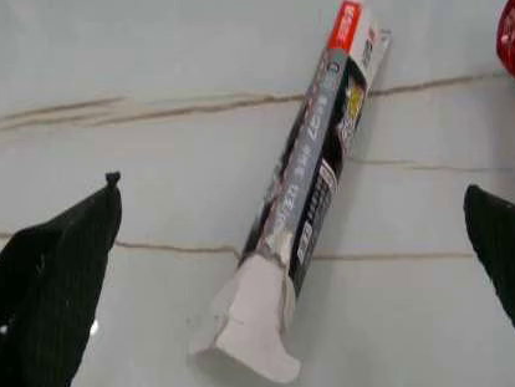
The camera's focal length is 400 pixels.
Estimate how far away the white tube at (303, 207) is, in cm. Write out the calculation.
True size ≈ 18.7 cm
Edges: (244, 367), (374, 20)
Size in pixels = √((374 − 244)² + (367 − 20)²) = 371 px
Depth = focal length × true size ÷ size in pixels = 400 × 18.7 ÷ 371 = 20.2 cm
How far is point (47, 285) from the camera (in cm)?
7.9
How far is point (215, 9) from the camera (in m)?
0.34
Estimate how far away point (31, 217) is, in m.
0.25
